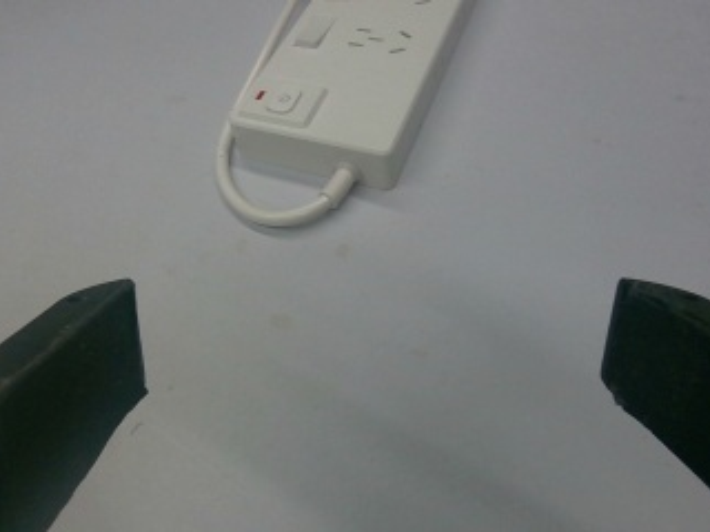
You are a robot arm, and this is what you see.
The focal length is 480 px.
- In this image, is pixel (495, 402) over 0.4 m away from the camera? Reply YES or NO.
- NO.
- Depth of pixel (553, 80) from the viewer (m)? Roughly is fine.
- Around 0.27 m.
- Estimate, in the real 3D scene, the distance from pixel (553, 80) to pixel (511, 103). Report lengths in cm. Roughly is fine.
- My estimate is 3 cm.
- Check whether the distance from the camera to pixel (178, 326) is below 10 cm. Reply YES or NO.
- NO.
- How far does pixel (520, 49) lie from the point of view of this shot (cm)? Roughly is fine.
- Close to 28 cm.
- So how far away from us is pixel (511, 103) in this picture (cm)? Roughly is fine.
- Maybe 26 cm.
